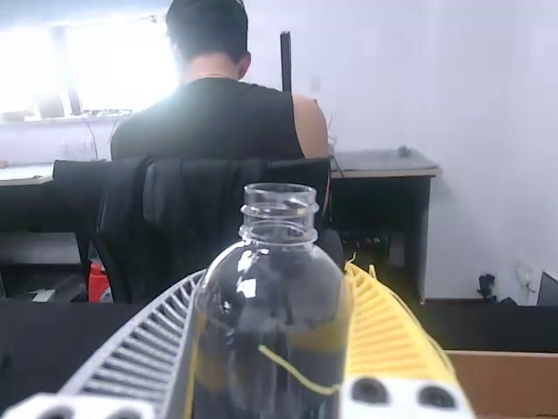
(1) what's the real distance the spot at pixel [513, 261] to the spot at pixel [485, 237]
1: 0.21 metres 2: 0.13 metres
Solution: 1
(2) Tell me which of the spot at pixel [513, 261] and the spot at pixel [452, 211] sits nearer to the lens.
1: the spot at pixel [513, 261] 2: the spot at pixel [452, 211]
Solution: 1
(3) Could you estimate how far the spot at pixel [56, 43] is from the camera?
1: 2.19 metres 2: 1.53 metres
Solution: 1
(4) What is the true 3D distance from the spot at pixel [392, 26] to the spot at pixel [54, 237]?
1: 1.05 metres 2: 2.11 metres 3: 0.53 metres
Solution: 2
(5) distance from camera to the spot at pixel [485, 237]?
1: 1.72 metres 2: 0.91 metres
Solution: 1
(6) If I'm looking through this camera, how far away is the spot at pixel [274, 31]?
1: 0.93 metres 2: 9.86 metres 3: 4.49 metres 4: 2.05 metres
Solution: 4
